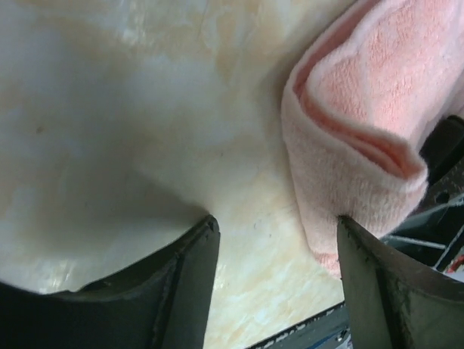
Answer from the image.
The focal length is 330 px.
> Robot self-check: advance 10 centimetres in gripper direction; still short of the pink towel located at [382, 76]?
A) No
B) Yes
A
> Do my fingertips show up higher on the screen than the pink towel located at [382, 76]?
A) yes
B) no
B
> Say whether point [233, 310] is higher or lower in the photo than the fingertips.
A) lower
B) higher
A
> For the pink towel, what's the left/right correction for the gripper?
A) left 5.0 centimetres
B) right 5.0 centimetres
B
